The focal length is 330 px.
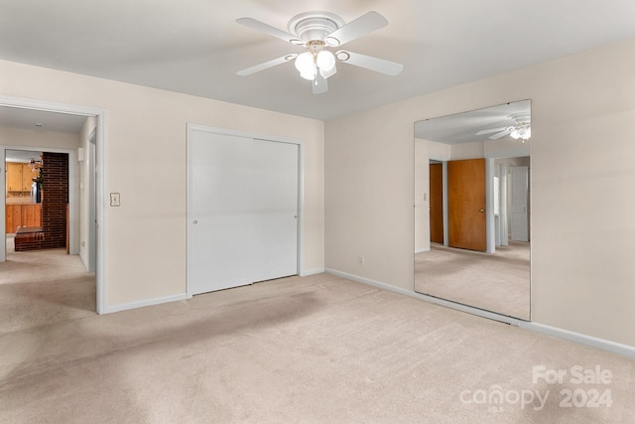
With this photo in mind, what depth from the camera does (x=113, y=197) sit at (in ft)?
11.0

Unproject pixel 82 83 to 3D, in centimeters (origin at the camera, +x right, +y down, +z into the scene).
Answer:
(-226, -124, 319)

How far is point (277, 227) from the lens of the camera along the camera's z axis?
4656mm

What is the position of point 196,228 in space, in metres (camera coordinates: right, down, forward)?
(-1.43, 0.20, 3.92)

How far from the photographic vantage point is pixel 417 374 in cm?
219

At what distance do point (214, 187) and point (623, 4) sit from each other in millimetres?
3835

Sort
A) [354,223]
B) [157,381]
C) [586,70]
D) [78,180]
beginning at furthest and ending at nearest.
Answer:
[78,180], [354,223], [586,70], [157,381]

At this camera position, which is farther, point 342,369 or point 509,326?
point 509,326

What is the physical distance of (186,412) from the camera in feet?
5.92

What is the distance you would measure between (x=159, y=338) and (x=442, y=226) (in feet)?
10.0

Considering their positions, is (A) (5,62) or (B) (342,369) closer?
(B) (342,369)

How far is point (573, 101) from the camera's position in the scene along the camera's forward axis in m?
2.68

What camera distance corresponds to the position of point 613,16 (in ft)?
6.91

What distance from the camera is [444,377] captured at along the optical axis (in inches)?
84.8

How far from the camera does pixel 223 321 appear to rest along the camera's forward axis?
3.12 metres

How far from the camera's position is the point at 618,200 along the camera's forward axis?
248 cm

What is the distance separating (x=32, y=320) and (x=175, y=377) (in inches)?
80.5

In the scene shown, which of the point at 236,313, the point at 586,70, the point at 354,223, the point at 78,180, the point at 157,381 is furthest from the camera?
the point at 78,180

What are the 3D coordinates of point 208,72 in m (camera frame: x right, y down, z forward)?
(-1.01, -1.29, 3.08)

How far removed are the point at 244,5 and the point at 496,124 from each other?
2.51 m

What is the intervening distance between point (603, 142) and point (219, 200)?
3765 millimetres

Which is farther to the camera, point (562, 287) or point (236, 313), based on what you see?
point (236, 313)

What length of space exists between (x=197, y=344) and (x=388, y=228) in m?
2.55
